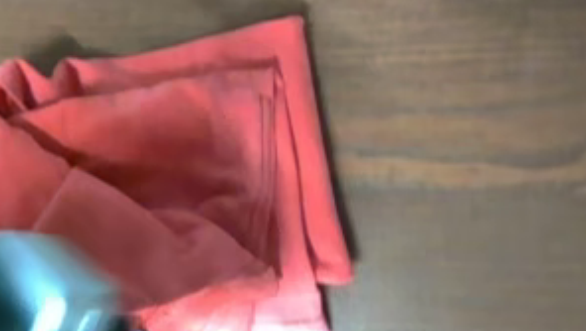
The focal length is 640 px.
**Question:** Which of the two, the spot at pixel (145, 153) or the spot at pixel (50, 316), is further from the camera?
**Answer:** The spot at pixel (145, 153)

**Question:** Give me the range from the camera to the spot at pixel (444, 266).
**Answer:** About 38.4 cm

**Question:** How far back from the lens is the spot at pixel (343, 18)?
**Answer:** About 40.6 cm

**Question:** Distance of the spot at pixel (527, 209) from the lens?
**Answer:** About 38.3 cm

